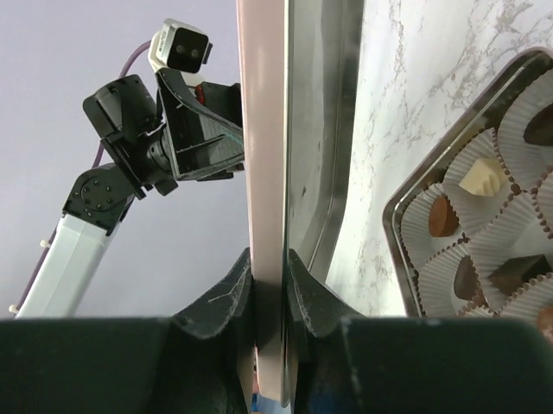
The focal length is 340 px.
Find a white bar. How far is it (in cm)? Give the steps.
Pixel: (73, 258)
Edge pixels: (43, 265), (87, 285)
Size in pixels = √((87 - 43)² + (285 - 265)²) = 48 px
True size ≈ 5.2 cm
Depth = focal length × true size / size in pixels = 340 × 5.2 / 48 = 36.8 cm
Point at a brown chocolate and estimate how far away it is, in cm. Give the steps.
Pixel: (442, 217)
Edge pixels: (443, 197), (443, 236)
Size in pixels = 236 - 197 = 39 px
True size ≈ 3.5 cm
Depth = focal length × true size / size in pixels = 340 × 3.5 / 39 = 30.5 cm
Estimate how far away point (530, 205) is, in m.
0.212
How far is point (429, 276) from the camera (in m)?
0.286
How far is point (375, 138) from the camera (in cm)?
48.5
